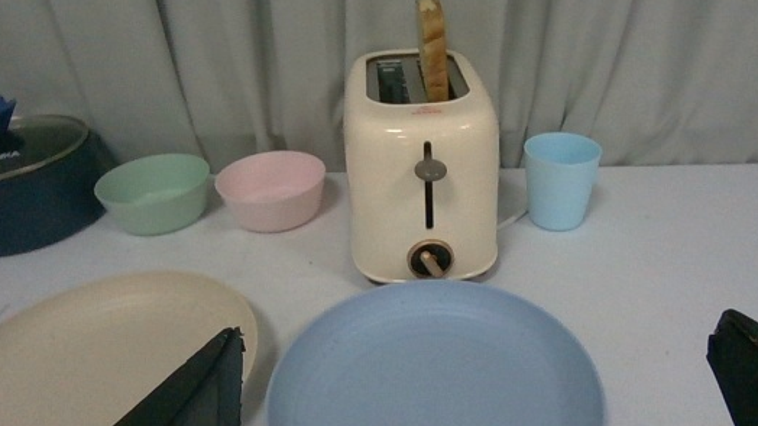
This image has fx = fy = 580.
1. Move the jaws to point at the beige plate at pixel x=74, y=384: how far each way? Reply in plain English.
For the TCP to aim directly at the beige plate at pixel x=74, y=384, the required in-plane correction is 0.254 meters left and 0.257 meters down.
2. Vertically, in the gripper's view, how far is the blue plate at pixel x=437, y=409 from the jaws' center line? Reply in plain English.
The up/down move of the end effector in its own frame that lines it up with the blue plate at pixel x=437, y=409 is 0.251 meters down.
3. With 0.1 meters more along my pointing direction, would I still be short of the beige plate at pixel x=74, y=384? True or false?
True
